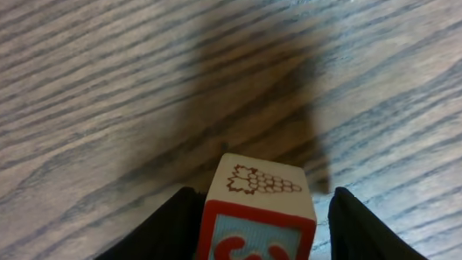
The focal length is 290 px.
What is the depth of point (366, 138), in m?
0.099
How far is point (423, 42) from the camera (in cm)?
9.1
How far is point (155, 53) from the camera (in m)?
0.095
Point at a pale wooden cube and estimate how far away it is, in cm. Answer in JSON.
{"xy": [259, 219], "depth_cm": 7.3}
